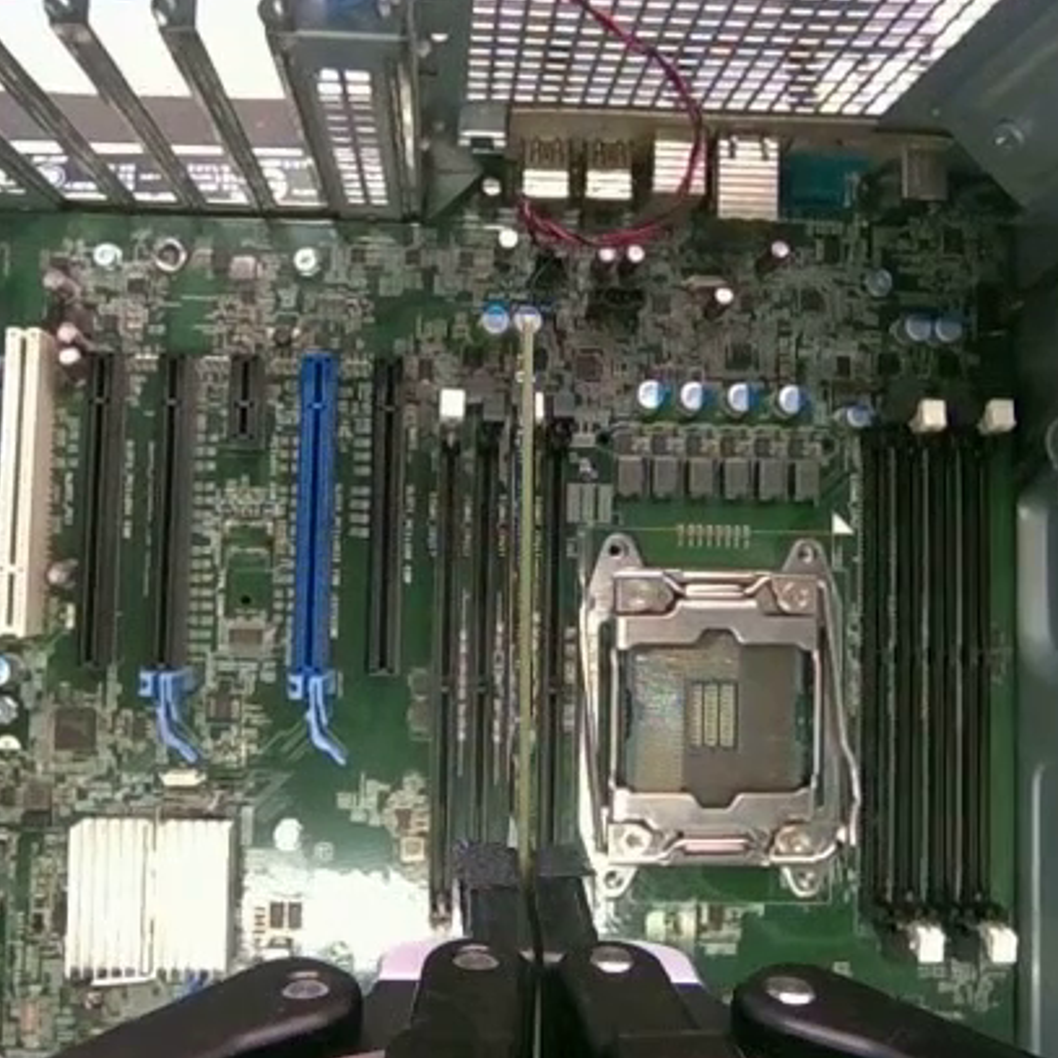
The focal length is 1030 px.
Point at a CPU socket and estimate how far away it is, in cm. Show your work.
Pixel: (718, 762)
Opposite edges: (718, 570), (718, 861)
Span in pixels = 861 - 570 = 291 px
Real span ≈ 8.3 cm
Distance = focal length × real span / span in pixels = 1030 × 8.3 / 291 = 29.4 cm
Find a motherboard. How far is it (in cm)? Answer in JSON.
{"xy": [365, 549], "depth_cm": 29.7}
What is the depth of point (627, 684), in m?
0.294
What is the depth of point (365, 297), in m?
0.302
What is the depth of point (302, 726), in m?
0.293
